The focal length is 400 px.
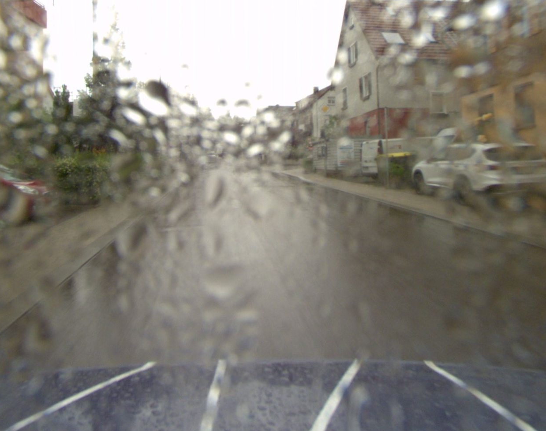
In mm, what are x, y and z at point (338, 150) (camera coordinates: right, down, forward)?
(3669, -3903, 23948)

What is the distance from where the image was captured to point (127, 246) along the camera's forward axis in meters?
7.48

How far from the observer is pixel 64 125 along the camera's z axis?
13765 mm

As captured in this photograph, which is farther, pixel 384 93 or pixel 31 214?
pixel 384 93

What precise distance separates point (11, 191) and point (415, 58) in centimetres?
2289

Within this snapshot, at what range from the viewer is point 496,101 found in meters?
14.6

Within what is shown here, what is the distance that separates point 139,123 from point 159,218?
62.3 ft

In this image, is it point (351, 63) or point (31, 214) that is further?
point (351, 63)

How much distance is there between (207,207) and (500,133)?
32.8 feet

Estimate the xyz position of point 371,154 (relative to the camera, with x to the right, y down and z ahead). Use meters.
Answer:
(4.36, -2.91, 19.01)

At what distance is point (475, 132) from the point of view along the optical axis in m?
14.1

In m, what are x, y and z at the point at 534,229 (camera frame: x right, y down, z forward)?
(5.17, 0.20, 8.96)

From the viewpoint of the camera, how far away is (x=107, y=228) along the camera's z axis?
8961 mm

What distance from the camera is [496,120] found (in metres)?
14.7

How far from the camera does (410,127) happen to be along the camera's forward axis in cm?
2514

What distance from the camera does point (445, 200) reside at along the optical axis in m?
13.3

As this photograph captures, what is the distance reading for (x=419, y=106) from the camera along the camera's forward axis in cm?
2491

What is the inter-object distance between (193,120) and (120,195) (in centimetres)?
3467

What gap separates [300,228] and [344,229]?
0.95 m

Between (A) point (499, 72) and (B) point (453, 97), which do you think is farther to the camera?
(B) point (453, 97)

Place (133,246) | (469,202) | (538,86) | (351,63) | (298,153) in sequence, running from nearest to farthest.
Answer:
(133,246) → (469,202) → (538,86) → (351,63) → (298,153)

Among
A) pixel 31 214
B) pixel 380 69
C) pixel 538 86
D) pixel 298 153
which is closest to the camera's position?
pixel 31 214

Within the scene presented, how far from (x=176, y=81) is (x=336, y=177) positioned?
23183mm
